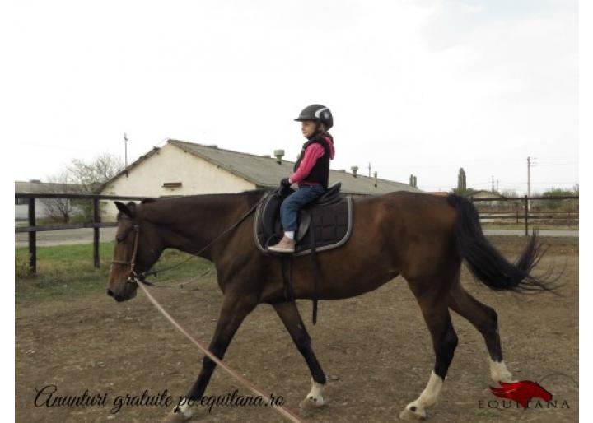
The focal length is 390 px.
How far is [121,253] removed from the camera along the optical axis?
158 inches

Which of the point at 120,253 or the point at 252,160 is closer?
the point at 120,253

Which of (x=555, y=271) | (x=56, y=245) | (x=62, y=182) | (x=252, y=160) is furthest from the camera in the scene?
(x=62, y=182)

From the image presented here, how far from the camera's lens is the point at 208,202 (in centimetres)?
428

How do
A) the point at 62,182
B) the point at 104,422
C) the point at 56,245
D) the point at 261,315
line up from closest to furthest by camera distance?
the point at 104,422, the point at 261,315, the point at 56,245, the point at 62,182

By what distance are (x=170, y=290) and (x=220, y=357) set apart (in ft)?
17.9

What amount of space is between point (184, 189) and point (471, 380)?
18.8 meters

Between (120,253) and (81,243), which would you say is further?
(81,243)

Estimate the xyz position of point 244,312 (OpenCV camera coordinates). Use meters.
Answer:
(-0.49, 0.95, 3.70)

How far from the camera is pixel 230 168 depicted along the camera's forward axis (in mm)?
19203

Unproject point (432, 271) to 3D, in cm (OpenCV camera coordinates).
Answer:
(125, 55, 359)

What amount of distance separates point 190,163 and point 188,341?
16.3 meters

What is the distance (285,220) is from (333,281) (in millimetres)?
759

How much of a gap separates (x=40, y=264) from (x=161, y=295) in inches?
173

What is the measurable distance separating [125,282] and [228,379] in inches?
59.2

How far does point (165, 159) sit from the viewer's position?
2152 centimetres

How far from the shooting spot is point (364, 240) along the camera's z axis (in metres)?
3.73

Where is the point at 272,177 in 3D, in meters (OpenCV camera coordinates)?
(-1.29, -1.81, 20.83)

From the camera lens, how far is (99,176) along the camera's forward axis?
142ft

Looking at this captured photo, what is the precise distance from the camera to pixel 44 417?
11.4ft

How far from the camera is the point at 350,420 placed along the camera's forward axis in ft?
11.1

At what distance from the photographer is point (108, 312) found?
6.70 metres

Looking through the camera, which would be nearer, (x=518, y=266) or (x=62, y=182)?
(x=518, y=266)
